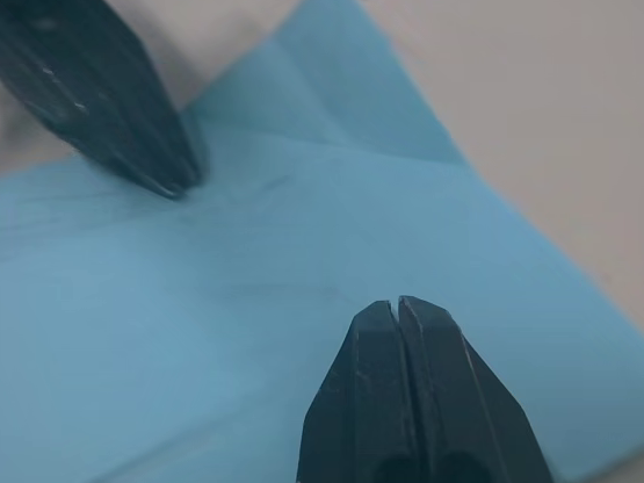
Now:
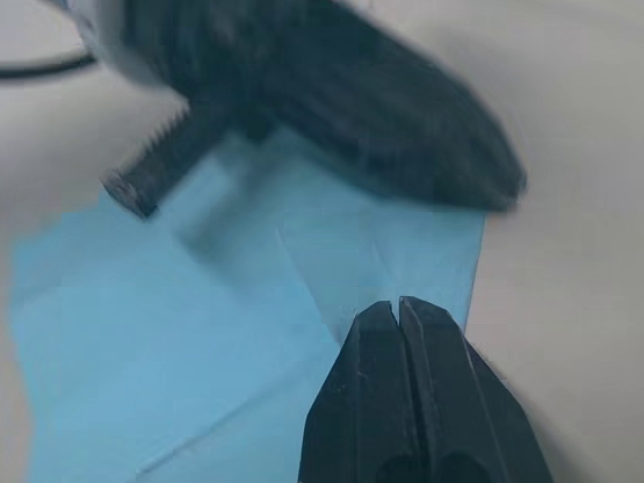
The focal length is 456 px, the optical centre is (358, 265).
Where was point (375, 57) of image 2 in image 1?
moved
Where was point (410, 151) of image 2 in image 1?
moved
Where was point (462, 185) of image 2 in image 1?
moved
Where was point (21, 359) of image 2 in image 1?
out of view
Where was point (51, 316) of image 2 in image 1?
out of view
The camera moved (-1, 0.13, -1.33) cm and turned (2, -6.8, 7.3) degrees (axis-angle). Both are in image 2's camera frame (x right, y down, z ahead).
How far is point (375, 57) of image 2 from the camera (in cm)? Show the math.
Same point in image 1: it moved, so can't triangulate
Estimated depth ~ 10.6 cm
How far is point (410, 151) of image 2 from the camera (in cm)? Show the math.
Same point in image 1: it moved, so can't triangulate
Estimated depth ~ 10.3 cm
